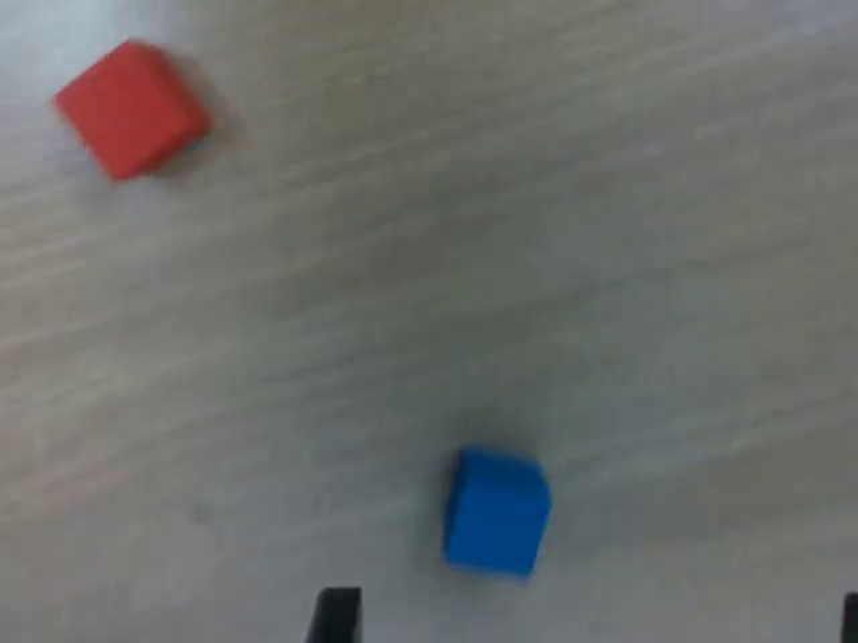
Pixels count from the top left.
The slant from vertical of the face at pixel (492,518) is 88°.
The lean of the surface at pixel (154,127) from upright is 86°.
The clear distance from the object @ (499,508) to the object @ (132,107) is 4.6 inches.
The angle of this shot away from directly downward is 14°.
